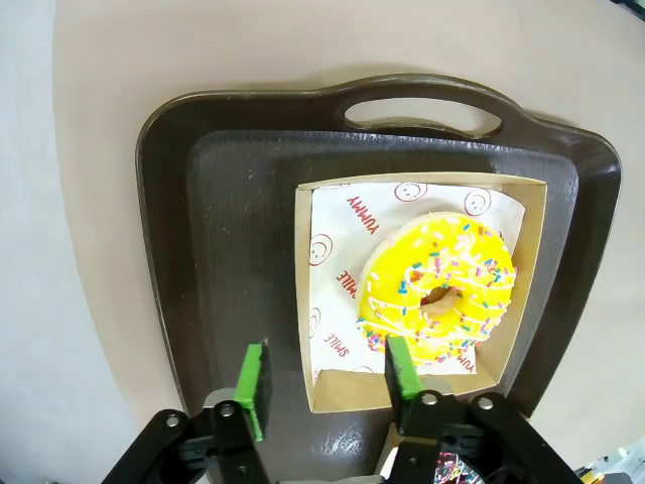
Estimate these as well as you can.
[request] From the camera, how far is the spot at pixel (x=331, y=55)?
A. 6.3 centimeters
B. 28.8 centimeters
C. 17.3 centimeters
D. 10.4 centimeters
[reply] C
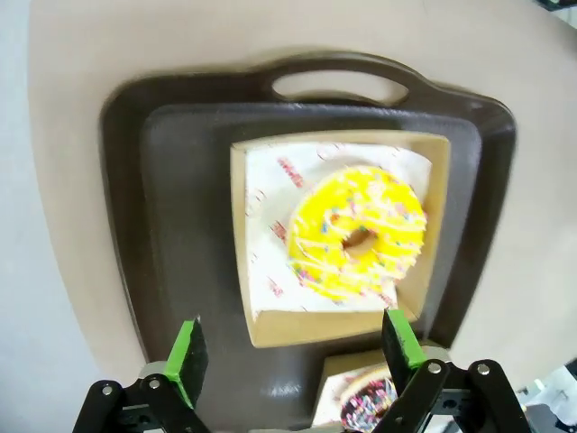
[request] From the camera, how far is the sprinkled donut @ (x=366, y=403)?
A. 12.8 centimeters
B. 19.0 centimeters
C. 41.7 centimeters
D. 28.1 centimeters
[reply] D
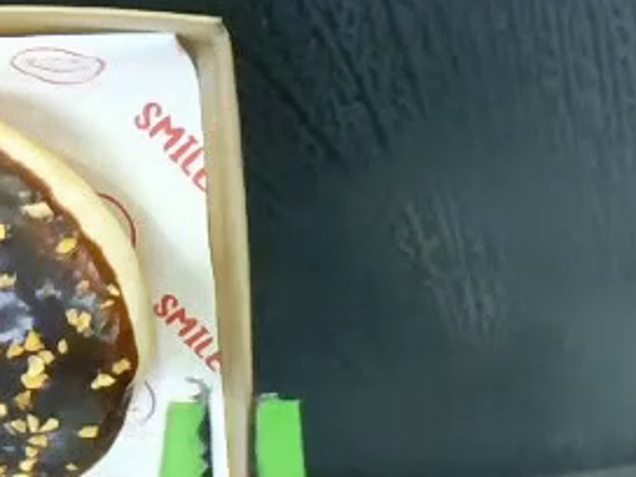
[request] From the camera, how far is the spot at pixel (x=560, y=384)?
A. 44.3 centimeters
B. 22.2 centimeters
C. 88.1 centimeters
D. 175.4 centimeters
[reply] B
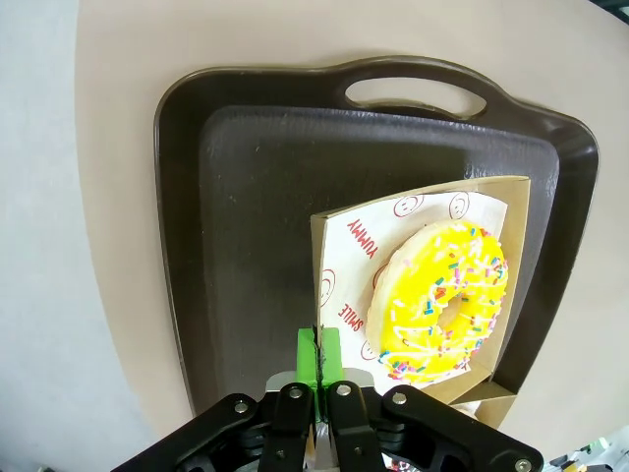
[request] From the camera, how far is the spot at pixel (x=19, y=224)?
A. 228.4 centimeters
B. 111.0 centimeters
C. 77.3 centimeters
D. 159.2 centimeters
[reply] B
